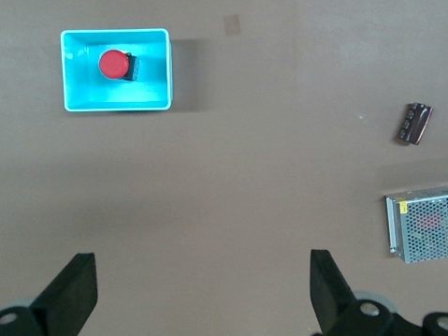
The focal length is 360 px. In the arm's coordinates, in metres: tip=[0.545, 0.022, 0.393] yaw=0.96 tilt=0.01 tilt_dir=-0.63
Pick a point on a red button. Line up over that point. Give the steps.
Red button: at (114, 65)
Spot straight below the gripper: (222, 137)
Gap right in the picture ≈ -0.136 m
Gap up in the picture ≈ 0.110 m
Picture right, in the arm's axes = (cos(yaw), sin(yaw)) = (cos(0.96), sin(0.96)) = (0.574, 0.819)
Picture up, in the arm's axes = (-sin(yaw), cos(yaw)) = (-0.819, 0.574)
Move = gap right * picture right + gap up * picture up = -0.136 * (0.574, 0.819) + 0.110 * (-0.819, 0.574) = (-0.168, -0.048) m
Goal = tip + move = (0.545, 0.022) + (-0.168, -0.048) = (0.377, -0.026) m
Distance to move = sqrt((-0.168)^2 + (-0.048)^2) = 0.175 m
Lined up before the move (within 0.02 m)? 0.175 >= 0.02, so no
